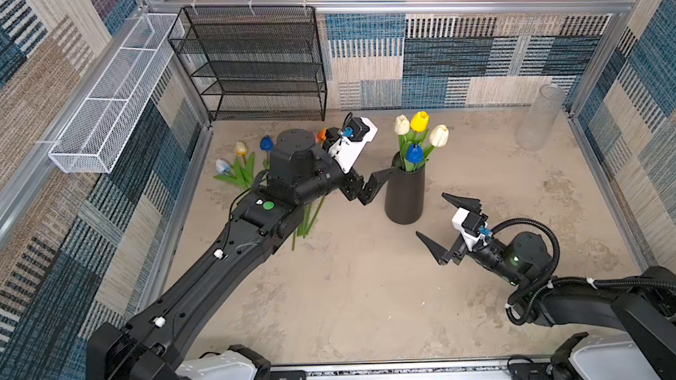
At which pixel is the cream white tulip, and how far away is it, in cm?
(439, 136), 76.0 cm
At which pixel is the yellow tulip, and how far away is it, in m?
(420, 121), 0.789 m
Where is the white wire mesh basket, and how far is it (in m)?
(91, 143), 0.705 m
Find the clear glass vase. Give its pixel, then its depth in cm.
(537, 123), 106.0 cm
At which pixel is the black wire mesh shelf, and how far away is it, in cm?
(249, 62), 112.8 cm
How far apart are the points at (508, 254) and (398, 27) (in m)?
0.672
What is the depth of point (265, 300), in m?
0.861
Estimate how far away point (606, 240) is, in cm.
96.2
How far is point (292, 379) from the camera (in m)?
0.756
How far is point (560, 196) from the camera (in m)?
1.042
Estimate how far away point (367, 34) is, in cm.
107.4
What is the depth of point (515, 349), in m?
0.800
